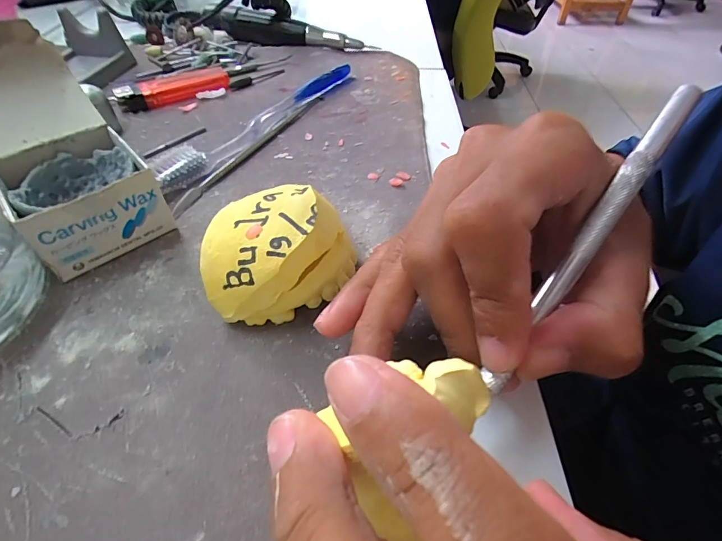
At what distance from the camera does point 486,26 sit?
119.9cm

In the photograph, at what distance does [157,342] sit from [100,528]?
6.1cm

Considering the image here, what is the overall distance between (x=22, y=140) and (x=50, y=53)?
1.94 inches

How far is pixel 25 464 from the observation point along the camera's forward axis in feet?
0.416

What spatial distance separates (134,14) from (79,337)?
0.408 m

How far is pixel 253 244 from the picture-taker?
149 millimetres

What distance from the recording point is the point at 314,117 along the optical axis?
0.914 feet

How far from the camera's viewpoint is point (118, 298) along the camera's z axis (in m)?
0.171

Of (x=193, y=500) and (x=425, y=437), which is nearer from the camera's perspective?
(x=425, y=437)

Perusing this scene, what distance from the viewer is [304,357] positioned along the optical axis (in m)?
0.153

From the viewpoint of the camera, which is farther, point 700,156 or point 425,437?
point 700,156

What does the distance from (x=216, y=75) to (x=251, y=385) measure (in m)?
0.265

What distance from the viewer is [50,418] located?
13.6 centimetres

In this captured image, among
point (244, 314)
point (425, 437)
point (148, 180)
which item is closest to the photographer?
point (425, 437)

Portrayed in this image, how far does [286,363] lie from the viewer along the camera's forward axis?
15.1cm

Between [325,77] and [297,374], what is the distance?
23.6 cm

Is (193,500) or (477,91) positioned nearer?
(193,500)

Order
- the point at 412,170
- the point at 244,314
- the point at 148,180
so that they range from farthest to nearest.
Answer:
the point at 412,170
the point at 148,180
the point at 244,314

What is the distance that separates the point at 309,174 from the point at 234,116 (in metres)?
0.089

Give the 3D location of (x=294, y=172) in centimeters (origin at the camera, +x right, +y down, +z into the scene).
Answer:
(-3.9, -5.8, 23.3)

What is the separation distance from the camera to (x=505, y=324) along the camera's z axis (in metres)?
0.107

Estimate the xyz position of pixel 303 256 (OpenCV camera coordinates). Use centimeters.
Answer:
(-2.1, -0.5, 14.8)

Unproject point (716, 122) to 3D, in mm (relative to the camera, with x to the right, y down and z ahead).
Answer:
(228, -95, 257)
